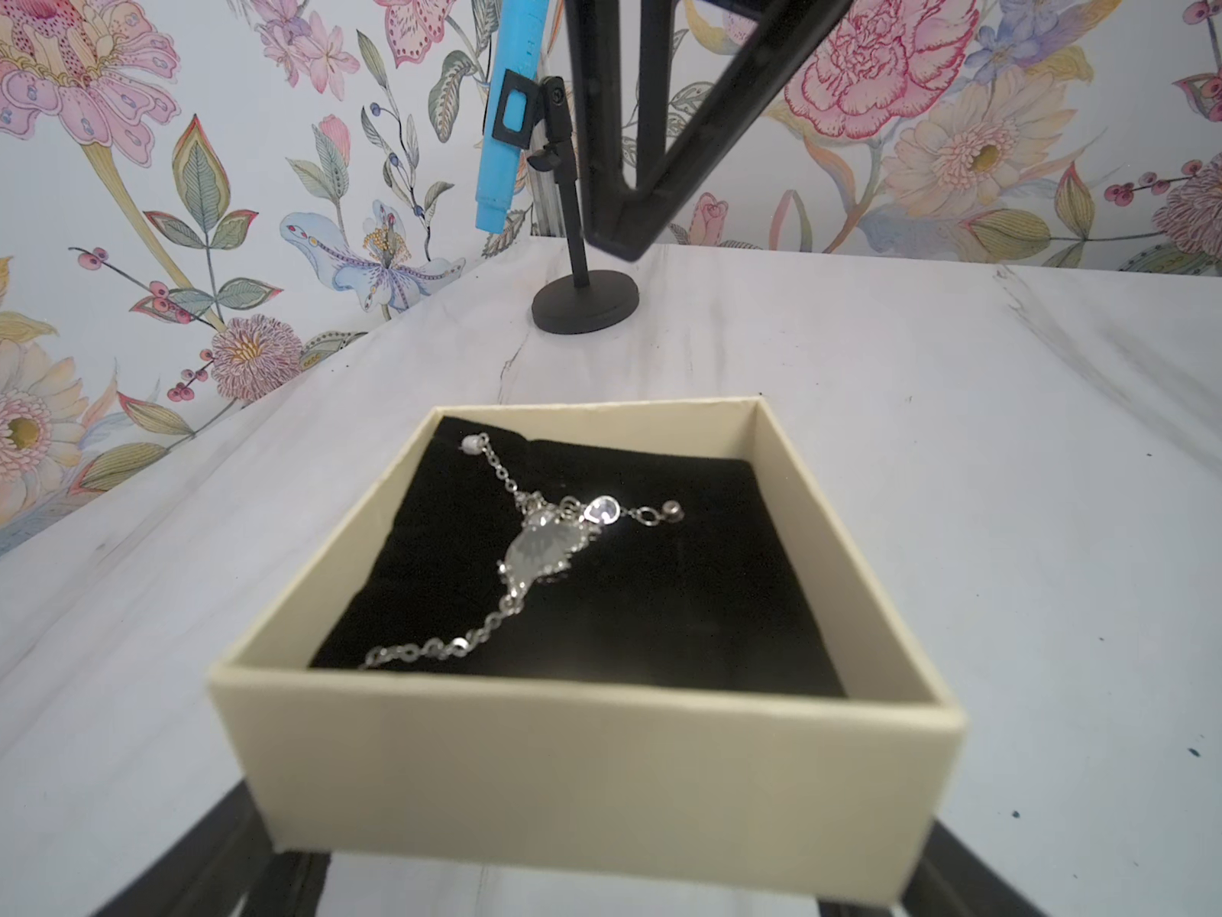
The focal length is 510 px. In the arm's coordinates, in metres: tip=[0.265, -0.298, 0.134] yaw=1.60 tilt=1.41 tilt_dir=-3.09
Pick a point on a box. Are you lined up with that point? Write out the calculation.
Box: at (757, 791)
Going straight down, the gripper lands: below the picture
Error right in the picture ≈ 0.024 m
Error up in the picture ≈ -0.025 m (measured in the arm's xy plane; from this camera angle, the point appears above the landing spot)
Picture right, in the arm's axes = (cos(yaw), sin(yaw)) = (cos(1.60), sin(1.60)) = (-0.029, 1.000)
Picture up, in the arm's axes = (-sin(yaw), cos(yaw)) = (-1.000, -0.029)
Move = error right * picture right + error up * picture up = 0.024 * (-0.029, 1.000) + (-0.025) * (-1.000, -0.029) = (0.024, 0.025) m
New position = tip + move = (0.265, -0.298) + (0.024, 0.025) = (0.289, -0.273) m
Distance to move = sqrt(0.024^2 + 0.025^2) = 0.035 m
Lined up (within 0.02 m)? 0.035 >= 0.02, so no
